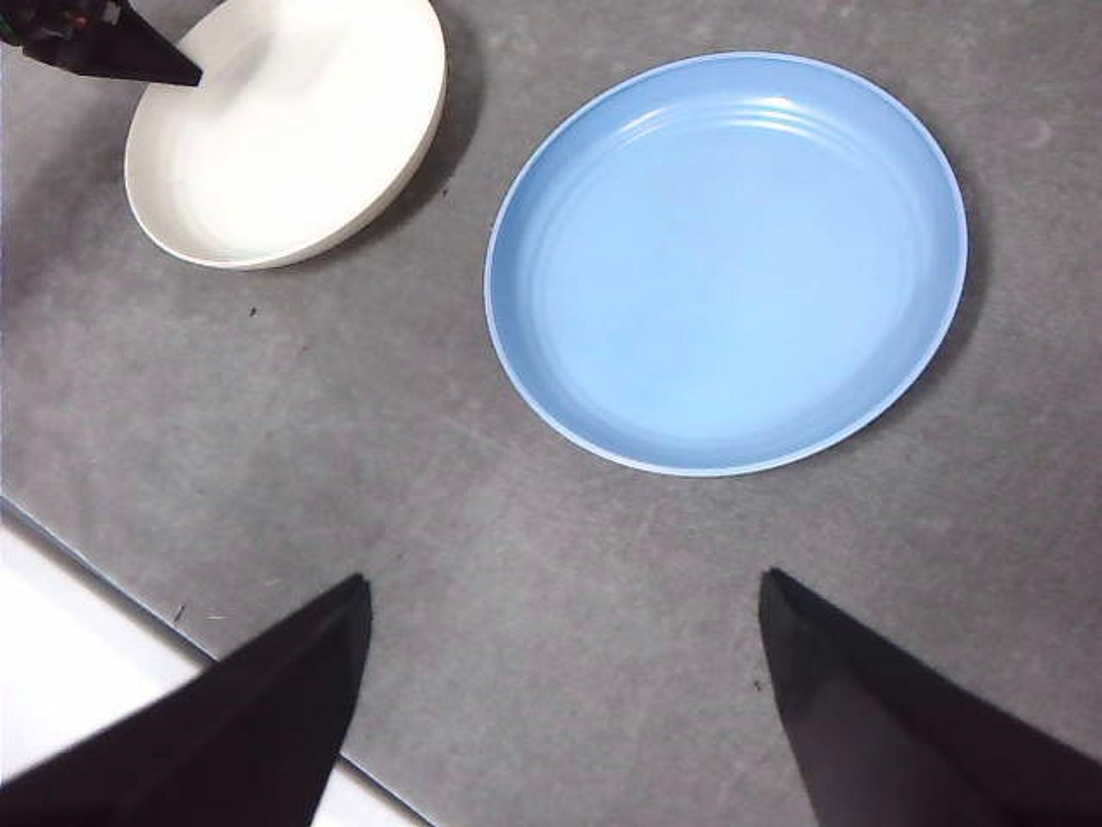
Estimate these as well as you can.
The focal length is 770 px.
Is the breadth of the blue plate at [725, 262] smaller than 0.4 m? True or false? True.
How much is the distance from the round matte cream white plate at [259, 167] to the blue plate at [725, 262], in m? ~0.268 m.
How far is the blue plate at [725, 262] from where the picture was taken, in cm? ~34.8 cm.
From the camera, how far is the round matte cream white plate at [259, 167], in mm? ~437 mm.
